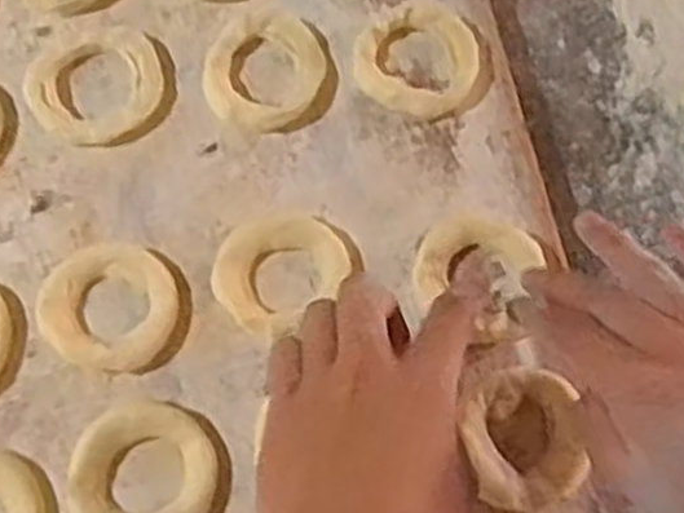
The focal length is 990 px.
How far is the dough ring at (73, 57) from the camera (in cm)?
53.6
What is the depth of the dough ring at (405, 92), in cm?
54.6
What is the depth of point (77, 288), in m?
0.479
